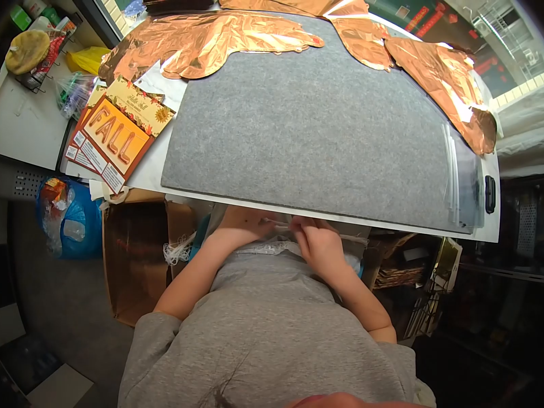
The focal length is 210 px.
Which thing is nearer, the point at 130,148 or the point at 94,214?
the point at 130,148

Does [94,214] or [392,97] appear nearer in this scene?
[392,97]

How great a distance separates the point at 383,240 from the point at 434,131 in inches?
16.94

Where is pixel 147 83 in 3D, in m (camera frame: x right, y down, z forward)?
(-0.233, -0.227, 0.292)

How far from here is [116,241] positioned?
64.6 cm

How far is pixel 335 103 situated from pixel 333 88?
0.032 meters

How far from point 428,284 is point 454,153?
21.81 inches

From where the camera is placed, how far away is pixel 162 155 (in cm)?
28.4

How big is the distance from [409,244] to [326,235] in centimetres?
50.0

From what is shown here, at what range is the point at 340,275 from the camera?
1.124 ft

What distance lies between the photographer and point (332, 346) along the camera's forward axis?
21.4 cm

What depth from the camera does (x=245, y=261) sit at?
1.386 feet

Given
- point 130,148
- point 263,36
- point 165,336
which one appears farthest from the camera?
point 263,36

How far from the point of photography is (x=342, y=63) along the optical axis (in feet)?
1.045

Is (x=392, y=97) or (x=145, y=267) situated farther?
(x=145, y=267)

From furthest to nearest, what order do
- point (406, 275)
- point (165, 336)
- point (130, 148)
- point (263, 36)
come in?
point (406, 275)
point (263, 36)
point (130, 148)
point (165, 336)

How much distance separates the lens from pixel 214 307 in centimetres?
25.8

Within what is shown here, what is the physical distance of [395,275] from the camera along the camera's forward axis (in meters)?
0.635

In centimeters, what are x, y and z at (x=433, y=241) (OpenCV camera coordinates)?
(62.0, 14.3, 61.3)

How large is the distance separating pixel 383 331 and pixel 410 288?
0.418 m

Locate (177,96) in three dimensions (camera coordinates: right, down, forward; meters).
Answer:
(-0.160, -0.182, 0.294)

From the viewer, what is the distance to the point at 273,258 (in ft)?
1.418

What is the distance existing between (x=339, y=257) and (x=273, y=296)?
132 mm
